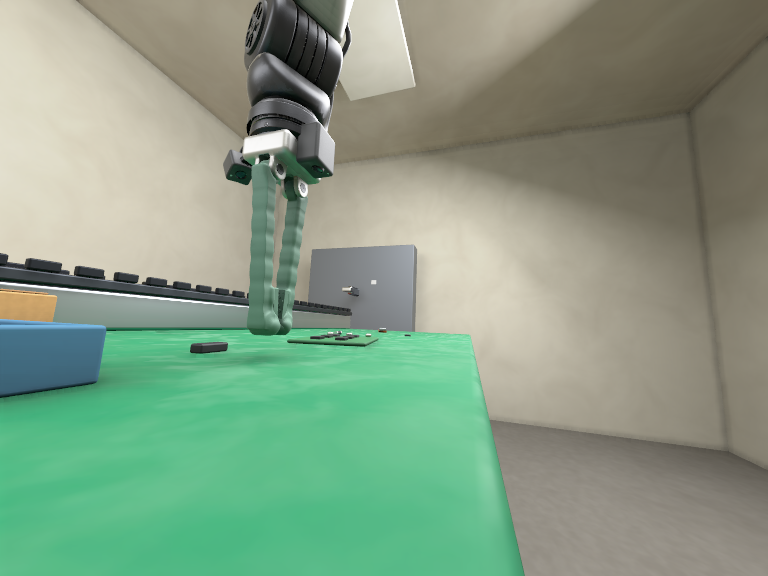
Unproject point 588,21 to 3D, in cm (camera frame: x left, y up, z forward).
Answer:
(-123.2, 160.5, 164.8)

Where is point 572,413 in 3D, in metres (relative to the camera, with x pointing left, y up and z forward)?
(-1.540, -1.025, 2.235)

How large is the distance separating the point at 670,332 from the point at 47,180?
4261 mm

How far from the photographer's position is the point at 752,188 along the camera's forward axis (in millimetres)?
1776

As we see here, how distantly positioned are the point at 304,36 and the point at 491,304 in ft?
8.36

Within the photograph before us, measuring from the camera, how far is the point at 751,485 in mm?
1500

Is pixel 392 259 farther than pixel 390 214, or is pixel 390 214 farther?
pixel 390 214

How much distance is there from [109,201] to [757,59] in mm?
4284

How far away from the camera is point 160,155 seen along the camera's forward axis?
2.10 metres

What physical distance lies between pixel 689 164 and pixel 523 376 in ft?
7.20

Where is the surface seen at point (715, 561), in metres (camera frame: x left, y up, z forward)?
(-1.188, -0.980, 0.981)

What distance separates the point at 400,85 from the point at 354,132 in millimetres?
728

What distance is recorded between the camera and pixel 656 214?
88.70 inches

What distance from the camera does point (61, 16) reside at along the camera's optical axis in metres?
1.59

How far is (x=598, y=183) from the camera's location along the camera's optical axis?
2409mm

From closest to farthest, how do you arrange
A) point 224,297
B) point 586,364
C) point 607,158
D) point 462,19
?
1. point 224,297
2. point 462,19
3. point 586,364
4. point 607,158

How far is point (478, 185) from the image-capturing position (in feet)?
8.91

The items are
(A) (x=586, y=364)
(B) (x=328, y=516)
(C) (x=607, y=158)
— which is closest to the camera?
(B) (x=328, y=516)

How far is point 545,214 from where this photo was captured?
2500 mm

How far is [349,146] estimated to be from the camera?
2910 millimetres

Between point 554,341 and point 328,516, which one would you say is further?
point 554,341

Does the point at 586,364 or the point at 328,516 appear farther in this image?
the point at 586,364

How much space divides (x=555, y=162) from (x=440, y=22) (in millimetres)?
1577
